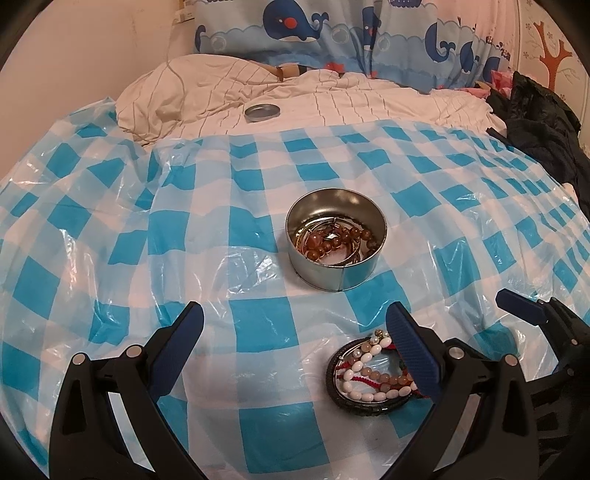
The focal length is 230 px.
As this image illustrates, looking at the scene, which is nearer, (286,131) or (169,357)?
(169,357)

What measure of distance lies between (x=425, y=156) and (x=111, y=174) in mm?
561

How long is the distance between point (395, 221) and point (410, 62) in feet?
2.901

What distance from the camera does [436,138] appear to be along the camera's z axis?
41.8 centimetres

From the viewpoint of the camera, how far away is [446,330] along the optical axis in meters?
0.167

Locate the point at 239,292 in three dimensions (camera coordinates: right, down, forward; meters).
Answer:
(-0.051, 0.049, 0.207)

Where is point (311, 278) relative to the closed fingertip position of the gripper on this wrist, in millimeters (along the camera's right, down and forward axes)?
(17, 1, 82)

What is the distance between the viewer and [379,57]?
0.677m

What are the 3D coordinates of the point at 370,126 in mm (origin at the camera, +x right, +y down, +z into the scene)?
(171, -252, 440)

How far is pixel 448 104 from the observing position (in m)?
0.586

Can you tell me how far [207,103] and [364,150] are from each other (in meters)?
0.549

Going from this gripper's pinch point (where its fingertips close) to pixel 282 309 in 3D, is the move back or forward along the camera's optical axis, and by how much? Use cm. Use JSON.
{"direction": "forward", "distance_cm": 6.9}

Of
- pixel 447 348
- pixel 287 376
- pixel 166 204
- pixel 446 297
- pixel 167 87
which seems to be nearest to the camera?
pixel 447 348

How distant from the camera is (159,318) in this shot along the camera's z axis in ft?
0.616

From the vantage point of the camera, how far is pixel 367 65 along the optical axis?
2.380 feet

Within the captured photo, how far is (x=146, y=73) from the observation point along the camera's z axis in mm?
565

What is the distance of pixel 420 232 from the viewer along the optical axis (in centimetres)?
23.2

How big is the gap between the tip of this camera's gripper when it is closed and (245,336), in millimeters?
85

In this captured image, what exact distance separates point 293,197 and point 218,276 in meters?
0.143

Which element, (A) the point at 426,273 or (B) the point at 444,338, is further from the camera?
(A) the point at 426,273

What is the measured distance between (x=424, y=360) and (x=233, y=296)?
0.175m

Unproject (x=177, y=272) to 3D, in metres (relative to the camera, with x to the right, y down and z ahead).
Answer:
(-0.117, 0.033, 0.207)

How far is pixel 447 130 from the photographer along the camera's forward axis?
0.450 metres

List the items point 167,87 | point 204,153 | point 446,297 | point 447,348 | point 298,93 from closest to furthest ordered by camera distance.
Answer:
1. point 447,348
2. point 446,297
3. point 204,153
4. point 167,87
5. point 298,93

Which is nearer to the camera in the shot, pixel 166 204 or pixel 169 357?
pixel 169 357

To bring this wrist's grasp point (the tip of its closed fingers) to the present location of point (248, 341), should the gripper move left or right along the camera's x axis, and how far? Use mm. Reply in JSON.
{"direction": "left", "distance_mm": 39}

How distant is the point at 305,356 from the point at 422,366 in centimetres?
12.2
